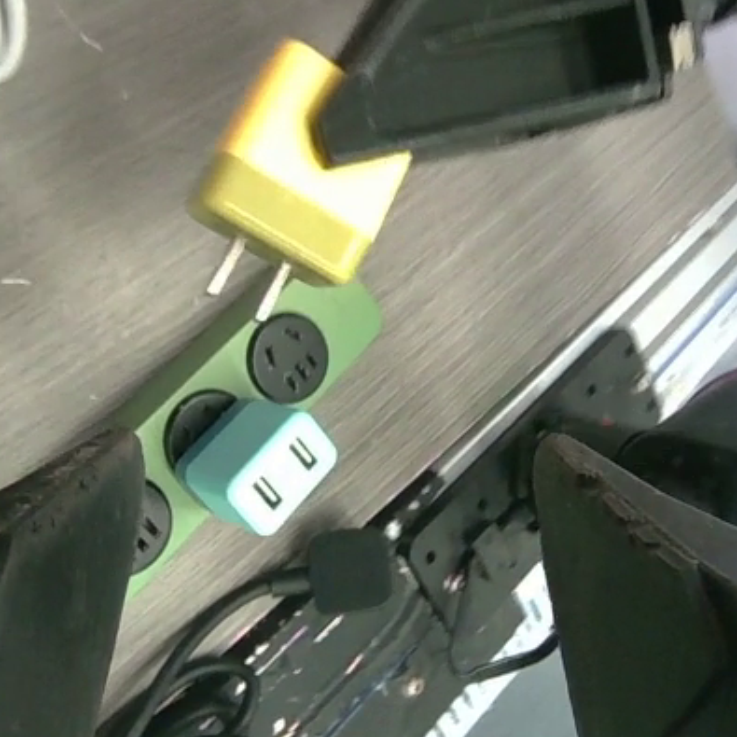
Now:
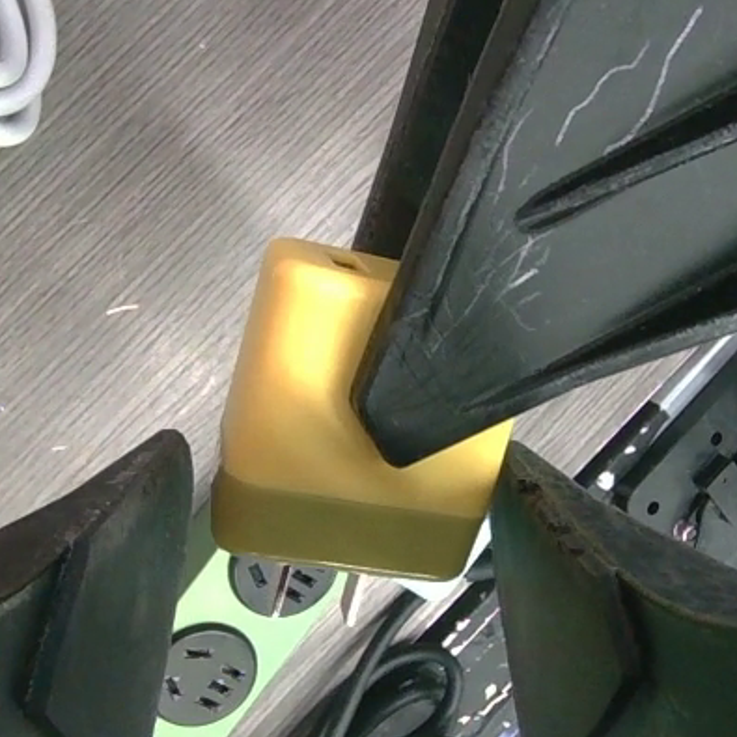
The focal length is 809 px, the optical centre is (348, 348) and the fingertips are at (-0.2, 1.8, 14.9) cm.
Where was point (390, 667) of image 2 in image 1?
[198, 676]
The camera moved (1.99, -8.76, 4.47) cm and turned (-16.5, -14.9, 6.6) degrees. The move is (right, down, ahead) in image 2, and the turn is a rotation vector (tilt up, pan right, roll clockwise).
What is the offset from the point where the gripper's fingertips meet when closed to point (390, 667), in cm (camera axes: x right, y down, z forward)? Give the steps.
Match in image 1: (198, 676)
Lens distortion: small
With the camera's turn undone = (198, 676) rotated by (16.5, 14.9, -6.6) degrees = (437, 427)
Disparity in y = 427 − 667 = -240 px
Pixels from centre = 427 − 348 = 79 px
Depth = (focal length × move down − pixels from centre × move ahead) ÷ disparity = (809 × (-8.76) − 79 × 4.47) ÷ (-240) = (-7086.84 − 353.13) ÷ (-240) = -7439.97 ÷ (-240) = 31.0 cm
Right of the camera = (x − centre x) × depth ÷ focal length = (390 − 348) × 31.0 ÷ 809 = 1.6 cm
Down from the camera = (y − centre y) × depth ÷ focal length = (667 − 348) × 31.0 ÷ 809 = 12.2 cm
Offset = (right, down, depth) − fingertips = (1.6, 12.2, 31.0) − (-0.2, 1.8, 14.9) = (1.8, 10.4, 16.1) cm
Between the fingers? no
